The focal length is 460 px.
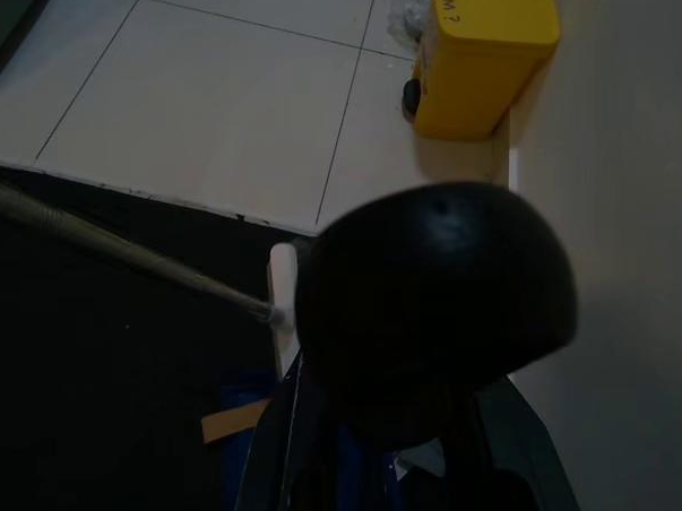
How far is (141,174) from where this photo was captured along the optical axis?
856 millimetres

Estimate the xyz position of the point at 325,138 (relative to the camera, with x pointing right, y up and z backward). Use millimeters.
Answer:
(-32, 238, -935)

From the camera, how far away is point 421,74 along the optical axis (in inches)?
35.85

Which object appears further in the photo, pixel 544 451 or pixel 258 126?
pixel 258 126

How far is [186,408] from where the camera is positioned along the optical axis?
0.681m

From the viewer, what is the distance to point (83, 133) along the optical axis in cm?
87.9

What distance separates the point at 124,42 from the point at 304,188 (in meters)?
0.521

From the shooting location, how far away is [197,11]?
1.042 m

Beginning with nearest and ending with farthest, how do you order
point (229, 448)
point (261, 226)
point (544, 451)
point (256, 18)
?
1. point (544, 451)
2. point (229, 448)
3. point (261, 226)
4. point (256, 18)

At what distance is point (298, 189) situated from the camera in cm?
87.8

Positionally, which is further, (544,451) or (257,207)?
(257,207)

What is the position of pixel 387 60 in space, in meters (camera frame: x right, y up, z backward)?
(0.107, 0.449, -1.051)

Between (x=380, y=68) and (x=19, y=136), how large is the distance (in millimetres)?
740

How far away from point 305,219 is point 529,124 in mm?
434

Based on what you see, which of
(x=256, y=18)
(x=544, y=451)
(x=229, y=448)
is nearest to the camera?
(x=544, y=451)

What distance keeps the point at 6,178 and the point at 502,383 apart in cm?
98.5

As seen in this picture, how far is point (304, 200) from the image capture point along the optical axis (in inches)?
34.20

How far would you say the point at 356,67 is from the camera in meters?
1.030

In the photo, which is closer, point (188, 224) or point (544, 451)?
point (544, 451)

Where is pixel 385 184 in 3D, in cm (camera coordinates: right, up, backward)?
(8.7, 13.9, -90.5)

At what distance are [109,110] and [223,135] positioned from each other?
22.9 centimetres

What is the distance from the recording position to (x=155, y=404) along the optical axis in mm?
679

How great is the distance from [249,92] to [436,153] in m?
0.411
